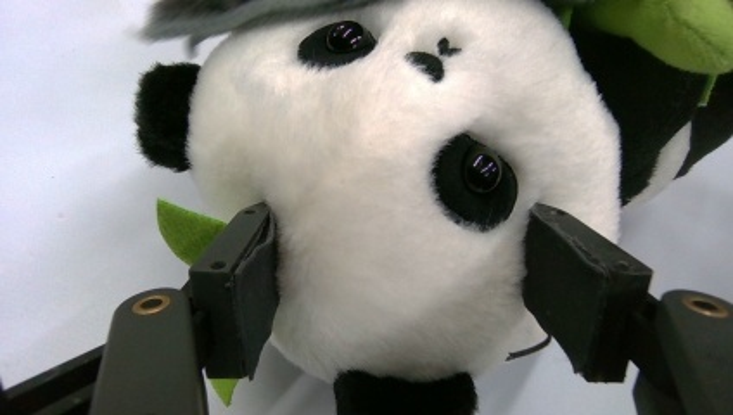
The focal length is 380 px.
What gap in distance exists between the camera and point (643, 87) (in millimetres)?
106

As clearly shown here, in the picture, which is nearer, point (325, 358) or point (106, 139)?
point (325, 358)

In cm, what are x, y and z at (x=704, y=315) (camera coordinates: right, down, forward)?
(5.0, 1.6, 5.6)

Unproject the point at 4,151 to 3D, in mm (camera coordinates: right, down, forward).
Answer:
(-157, -24, 161)

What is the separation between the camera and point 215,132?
10.3 cm

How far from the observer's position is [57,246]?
0.472 feet

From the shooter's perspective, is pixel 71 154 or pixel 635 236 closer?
pixel 71 154

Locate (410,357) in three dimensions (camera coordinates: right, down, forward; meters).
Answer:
(0.009, 0.032, 0.081)

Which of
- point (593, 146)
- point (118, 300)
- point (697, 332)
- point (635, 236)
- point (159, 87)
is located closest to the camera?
point (697, 332)

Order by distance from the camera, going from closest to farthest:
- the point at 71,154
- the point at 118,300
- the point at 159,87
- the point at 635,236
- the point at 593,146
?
the point at 593,146 → the point at 159,87 → the point at 118,300 → the point at 71,154 → the point at 635,236

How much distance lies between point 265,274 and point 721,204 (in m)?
0.31

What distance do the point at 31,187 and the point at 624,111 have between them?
0.22 meters

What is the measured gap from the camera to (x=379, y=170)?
84 millimetres

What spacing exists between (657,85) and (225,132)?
122 mm

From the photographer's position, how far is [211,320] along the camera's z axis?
0.07 m

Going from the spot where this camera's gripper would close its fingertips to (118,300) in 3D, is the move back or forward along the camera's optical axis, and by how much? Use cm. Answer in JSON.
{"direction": "forward", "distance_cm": 2.4}

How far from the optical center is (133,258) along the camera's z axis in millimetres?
148

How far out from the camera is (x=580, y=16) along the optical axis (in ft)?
0.36

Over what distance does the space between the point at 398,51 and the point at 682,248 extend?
22.3cm

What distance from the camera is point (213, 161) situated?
10.6 cm

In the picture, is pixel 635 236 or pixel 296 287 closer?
pixel 296 287

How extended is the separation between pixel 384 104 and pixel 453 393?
0.217 feet

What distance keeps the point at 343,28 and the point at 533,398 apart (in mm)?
153

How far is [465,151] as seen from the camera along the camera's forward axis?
82 millimetres

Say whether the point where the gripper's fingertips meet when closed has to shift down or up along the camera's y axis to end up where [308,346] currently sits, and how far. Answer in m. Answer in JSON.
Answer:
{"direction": "down", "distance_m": 0.025}

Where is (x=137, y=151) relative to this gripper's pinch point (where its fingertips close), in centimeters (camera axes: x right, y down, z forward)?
(-11.8, -3.4, 6.2)

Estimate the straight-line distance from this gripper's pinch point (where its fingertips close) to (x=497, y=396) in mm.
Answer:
86
